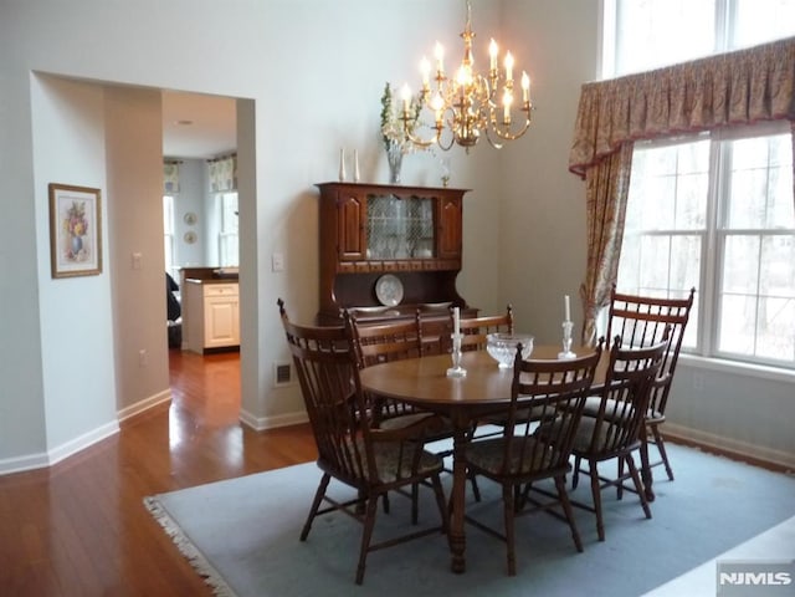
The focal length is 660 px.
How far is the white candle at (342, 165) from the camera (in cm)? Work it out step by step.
Edge pixels: (342, 148), (342, 182)
Real span: about 24.1 cm
Span in pixels = 182 - 148 = 34 px
Distance from the camera = focal length * real span / span in pixels = 660 * 24.1 / 34 = 467.8 cm
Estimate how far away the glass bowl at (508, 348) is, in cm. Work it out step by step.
Edge pixels: (486, 349), (533, 349)
Real span: about 23.0 cm
Span in pixels = 533 - 486 = 47 px
Distance from the camera = focal length * real span / span in pixels = 660 * 23.0 / 47 = 323.0 cm
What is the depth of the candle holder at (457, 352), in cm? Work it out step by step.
Edge pixels: (461, 333), (455, 377)
Real span: about 20.5 cm
Span in pixels = sqrt((461 - 455)^2 + (377 - 333)^2) = 44 px
Distance from the camera = focal length * real span / span in pixels = 660 * 20.5 / 44 = 307.5 cm
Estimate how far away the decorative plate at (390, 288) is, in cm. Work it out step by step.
Edge pixels: (389, 273), (389, 307)
Real span: about 25.7 cm
Span in pixels = 307 - 273 = 34 px
Distance from the camera = focal length * real span / span in pixels = 660 * 25.7 / 34 = 498.9 cm
